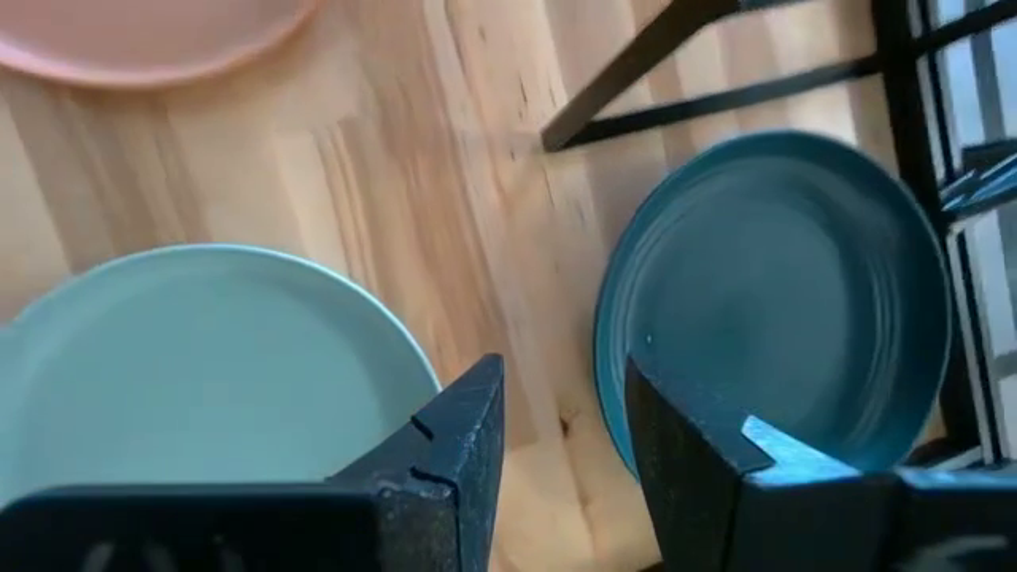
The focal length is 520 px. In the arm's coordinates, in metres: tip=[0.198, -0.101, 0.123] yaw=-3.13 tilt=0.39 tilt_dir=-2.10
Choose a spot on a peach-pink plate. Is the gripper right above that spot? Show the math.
Peach-pink plate: pixel (135, 45)
Where the gripper would land: (479, 317)
Offset right in the picture: about -0.142 m
Offset up in the picture: about 0.113 m
Picture right, in the arm's axes = (cos(yaw), sin(yaw)) = (cos(-3.13), sin(-3.13)) = (-1.000, -0.012)
Picture up, in the arm's axes = (-sin(yaw), cos(yaw)) = (0.012, -1.000)
Move = offset right * picture right + offset up * picture up = -0.142 * (-1.000, -0.012) + 0.113 * (0.012, -1.000) = (0.143, -0.111) m
Target = tip + move = (0.198, -0.101) + (0.143, -0.111) = (0.341, -0.212) m
Length of the move = sqrt(0.143^2 + (-0.111)^2) = 0.181 m
Lined up (within 0.02 m)? 0.181 >= 0.02, so no
